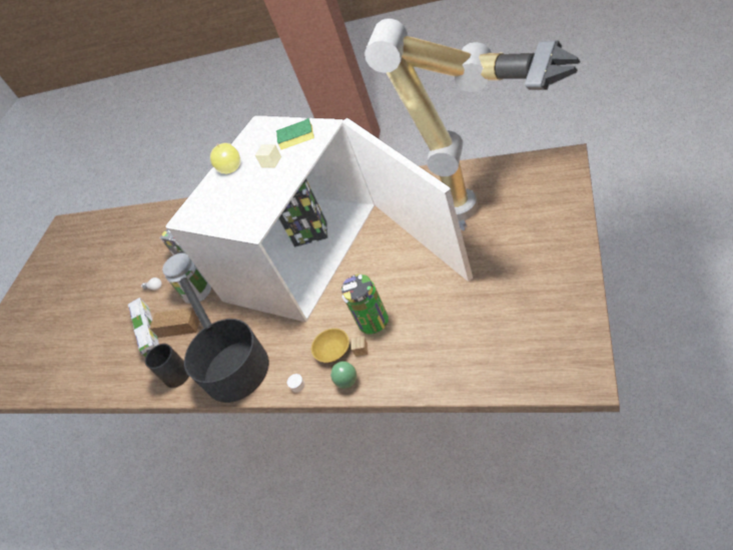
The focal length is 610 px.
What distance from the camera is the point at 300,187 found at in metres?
1.54

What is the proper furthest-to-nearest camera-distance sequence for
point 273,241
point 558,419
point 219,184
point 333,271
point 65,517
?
point 65,517 > point 558,419 > point 273,241 > point 333,271 > point 219,184

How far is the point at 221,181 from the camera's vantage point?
1.45m

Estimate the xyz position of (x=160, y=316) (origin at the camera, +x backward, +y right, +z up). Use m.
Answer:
(-1.574, -0.531, -0.106)

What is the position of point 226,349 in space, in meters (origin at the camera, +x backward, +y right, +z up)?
(-1.489, -0.340, -0.180)

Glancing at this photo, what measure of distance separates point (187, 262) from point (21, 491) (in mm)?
1383

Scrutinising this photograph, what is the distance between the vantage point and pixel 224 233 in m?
1.32

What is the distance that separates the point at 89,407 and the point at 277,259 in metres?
0.59

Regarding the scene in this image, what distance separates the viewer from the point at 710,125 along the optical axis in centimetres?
244.6

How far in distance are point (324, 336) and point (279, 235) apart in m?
0.41

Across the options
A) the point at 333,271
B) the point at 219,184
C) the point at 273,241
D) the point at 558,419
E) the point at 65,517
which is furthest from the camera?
the point at 65,517

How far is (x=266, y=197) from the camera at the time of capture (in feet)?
4.46

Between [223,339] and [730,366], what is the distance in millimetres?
1455

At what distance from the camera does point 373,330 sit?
1.38 m

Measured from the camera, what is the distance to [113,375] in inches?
61.01

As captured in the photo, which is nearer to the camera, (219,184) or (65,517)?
(219,184)

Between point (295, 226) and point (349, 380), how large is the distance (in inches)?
19.09

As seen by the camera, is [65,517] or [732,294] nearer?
[732,294]

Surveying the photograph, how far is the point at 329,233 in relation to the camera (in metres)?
1.64

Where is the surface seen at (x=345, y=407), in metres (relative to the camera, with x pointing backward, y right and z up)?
(-1.294, -0.044, -0.279)

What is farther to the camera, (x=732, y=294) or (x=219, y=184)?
(x=732, y=294)

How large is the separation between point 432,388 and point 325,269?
0.45 meters

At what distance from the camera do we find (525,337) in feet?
4.19
